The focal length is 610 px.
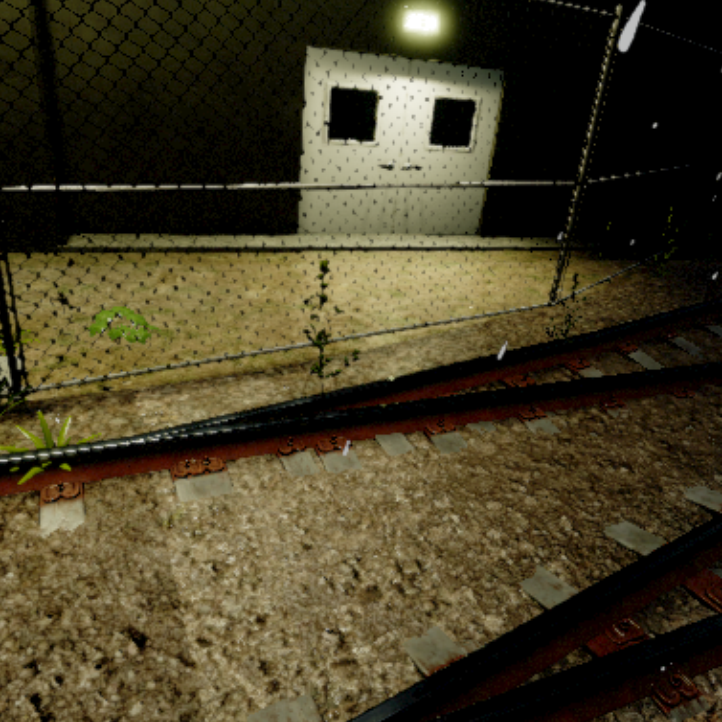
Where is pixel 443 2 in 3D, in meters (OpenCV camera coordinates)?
(1.12, -4.82, 8.09)

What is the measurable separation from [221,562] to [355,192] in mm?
6879

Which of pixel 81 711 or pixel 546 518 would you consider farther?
pixel 546 518

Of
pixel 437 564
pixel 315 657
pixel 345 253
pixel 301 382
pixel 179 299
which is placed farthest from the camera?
pixel 345 253

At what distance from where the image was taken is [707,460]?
164 inches

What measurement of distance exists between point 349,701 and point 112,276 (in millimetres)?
5779

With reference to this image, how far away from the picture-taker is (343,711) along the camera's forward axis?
2.41 m

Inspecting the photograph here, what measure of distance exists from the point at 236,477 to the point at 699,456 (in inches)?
125

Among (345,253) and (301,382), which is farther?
(345,253)

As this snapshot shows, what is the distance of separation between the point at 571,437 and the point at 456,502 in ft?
4.07

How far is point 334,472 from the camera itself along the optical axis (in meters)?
3.78

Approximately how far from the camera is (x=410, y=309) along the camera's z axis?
689 centimetres

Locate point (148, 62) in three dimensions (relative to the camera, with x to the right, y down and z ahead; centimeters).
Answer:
(-252, -357, 739)

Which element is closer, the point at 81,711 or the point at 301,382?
the point at 81,711

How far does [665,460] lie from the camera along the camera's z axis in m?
4.15

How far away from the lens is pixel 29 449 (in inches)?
148

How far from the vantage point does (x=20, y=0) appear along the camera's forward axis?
638 centimetres

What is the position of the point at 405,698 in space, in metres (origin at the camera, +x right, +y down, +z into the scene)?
(0.16, 1.22, 2.25)

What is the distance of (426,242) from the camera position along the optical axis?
365 inches

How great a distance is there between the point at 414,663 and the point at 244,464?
163 centimetres

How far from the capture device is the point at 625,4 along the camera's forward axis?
8878 mm

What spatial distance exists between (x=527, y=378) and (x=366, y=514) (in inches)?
83.5

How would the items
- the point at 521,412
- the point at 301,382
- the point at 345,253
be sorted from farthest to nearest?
1. the point at 345,253
2. the point at 301,382
3. the point at 521,412
